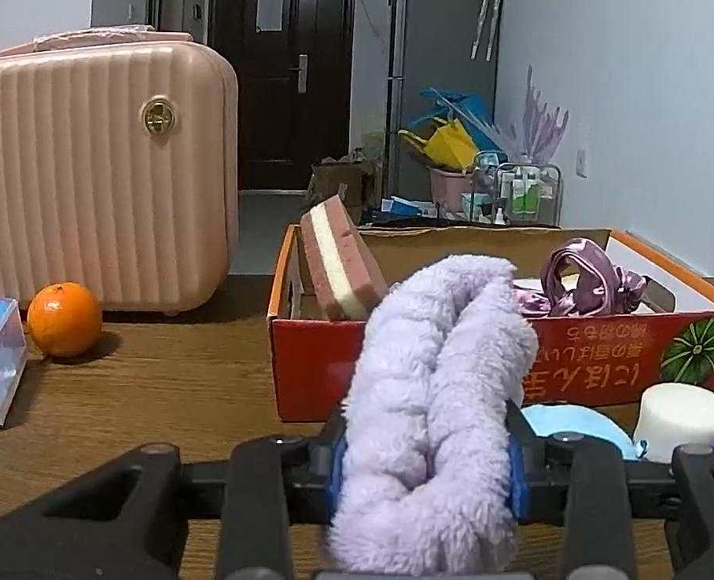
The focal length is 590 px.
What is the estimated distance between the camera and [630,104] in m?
1.50

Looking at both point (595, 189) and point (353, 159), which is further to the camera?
point (353, 159)

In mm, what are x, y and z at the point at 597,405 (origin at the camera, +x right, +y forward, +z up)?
(165, 379, -82)

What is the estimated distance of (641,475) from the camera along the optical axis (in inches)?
3.71

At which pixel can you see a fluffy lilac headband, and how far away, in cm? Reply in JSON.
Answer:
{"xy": [439, 394], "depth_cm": 12.5}

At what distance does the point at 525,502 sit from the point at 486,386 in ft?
0.11

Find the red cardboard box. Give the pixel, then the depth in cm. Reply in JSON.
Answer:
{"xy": [600, 363], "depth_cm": 36.3}

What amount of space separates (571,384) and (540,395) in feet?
0.07

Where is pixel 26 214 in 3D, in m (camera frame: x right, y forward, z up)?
(-0.296, 0.461, 0.063)

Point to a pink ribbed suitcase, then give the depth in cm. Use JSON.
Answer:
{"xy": [78, 175], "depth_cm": 45.4}

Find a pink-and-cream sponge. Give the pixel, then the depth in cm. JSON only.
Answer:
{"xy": [342, 260], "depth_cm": 35.5}

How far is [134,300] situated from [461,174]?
2.27m

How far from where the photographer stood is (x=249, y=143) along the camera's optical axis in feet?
15.64

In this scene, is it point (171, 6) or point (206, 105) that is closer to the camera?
point (206, 105)

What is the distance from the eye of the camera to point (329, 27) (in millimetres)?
4464

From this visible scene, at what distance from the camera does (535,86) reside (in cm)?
231.4

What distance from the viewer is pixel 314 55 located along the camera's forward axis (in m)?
4.54

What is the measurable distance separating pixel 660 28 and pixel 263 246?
257.4 centimetres

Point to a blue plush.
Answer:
(569, 426)

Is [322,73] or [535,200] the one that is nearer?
[535,200]

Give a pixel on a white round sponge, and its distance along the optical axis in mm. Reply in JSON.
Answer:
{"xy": [680, 413], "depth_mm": 307}

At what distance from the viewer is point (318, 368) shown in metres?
0.35

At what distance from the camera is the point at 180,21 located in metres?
3.70
